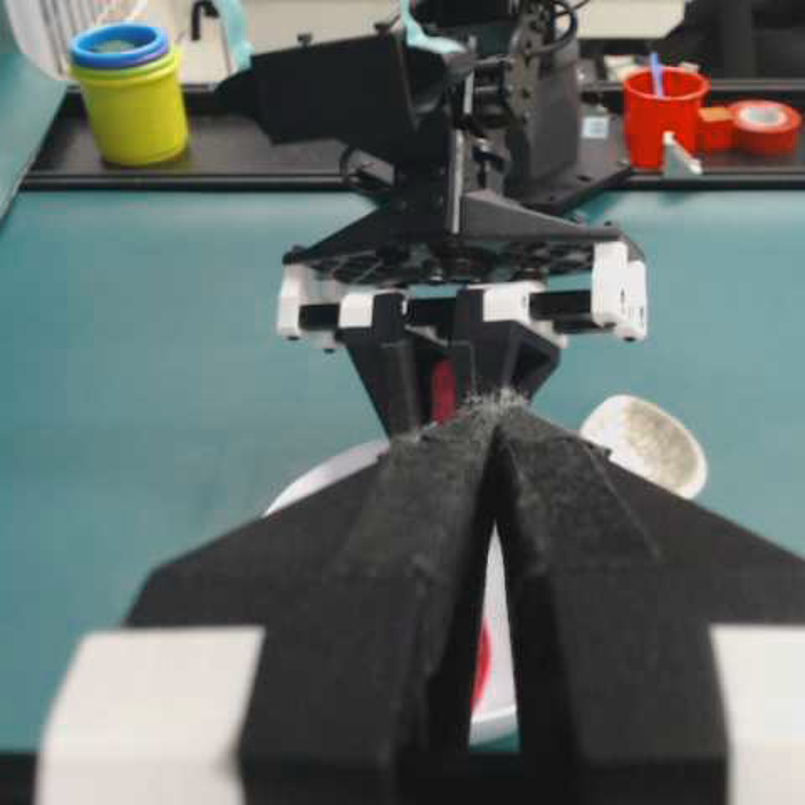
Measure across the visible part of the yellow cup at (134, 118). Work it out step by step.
Actual size ≈ 7.3 cm
Opposite edges: (126, 69), (142, 165)
Apparent size = sqrt((142 - 126)^2 + (165 - 69)^2) = 97 px
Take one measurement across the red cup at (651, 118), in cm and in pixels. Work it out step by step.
Actual size ≈ 6.0 cm
Opposite edges: (624, 118), (698, 118)
Apparent size = 698 - 624 = 74 px
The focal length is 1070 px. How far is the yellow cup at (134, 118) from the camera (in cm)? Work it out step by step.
Depth = focal length * actual size / apparent size = 1070 * 7.3 / 97 = 80.5 cm
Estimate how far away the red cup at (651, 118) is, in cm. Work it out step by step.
Depth = focal length * actual size / apparent size = 1070 * 6.0 / 74 = 86.8 cm
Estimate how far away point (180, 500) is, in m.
0.54
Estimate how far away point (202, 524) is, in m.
0.53
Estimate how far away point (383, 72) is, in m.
0.37
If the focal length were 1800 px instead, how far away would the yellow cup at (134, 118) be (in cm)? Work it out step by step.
Depth = focal length * actual size / apparent size = 1800 * 7.3 / 97 = 135.5 cm
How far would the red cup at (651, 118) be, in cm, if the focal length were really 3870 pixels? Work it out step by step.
Depth = focal length * actual size / apparent size = 3870 * 6.0 / 74 = 313.8 cm
